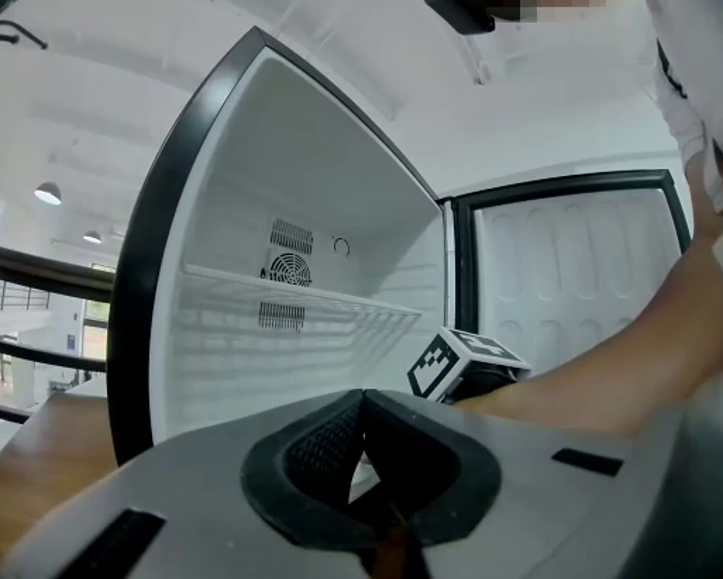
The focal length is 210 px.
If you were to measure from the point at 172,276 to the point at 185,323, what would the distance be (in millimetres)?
205

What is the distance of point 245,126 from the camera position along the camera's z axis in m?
0.20

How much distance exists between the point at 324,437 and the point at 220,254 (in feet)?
1.04

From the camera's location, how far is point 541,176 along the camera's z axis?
0.886 ft

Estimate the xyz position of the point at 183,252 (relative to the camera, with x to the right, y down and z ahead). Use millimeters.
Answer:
(-114, -23, 112)

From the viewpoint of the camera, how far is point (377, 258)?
1.584 ft

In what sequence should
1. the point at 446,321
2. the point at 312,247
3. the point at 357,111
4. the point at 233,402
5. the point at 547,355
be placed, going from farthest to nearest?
1. the point at 312,247
2. the point at 446,321
3. the point at 233,402
4. the point at 547,355
5. the point at 357,111

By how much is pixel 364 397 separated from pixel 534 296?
327 mm

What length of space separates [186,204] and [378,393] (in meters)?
0.16

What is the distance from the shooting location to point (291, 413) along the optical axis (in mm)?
78

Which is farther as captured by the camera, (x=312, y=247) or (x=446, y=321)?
(x=312, y=247)

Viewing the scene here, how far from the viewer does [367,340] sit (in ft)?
1.51

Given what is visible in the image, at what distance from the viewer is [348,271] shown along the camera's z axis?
1.612 feet

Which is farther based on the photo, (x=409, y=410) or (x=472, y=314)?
(x=472, y=314)

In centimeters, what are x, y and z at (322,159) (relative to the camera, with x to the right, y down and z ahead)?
(-5.5, -18.1, 26.7)

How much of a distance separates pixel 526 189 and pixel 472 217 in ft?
0.35

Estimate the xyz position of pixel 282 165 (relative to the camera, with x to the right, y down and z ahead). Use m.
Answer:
(-0.115, -0.180, 0.273)

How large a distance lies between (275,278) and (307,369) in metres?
0.19

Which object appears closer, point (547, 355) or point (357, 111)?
point (357, 111)

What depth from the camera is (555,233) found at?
0.27 m

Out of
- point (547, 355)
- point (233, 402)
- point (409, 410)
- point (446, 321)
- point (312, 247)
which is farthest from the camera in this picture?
point (312, 247)

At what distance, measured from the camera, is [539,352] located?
0.26m

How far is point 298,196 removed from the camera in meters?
0.35
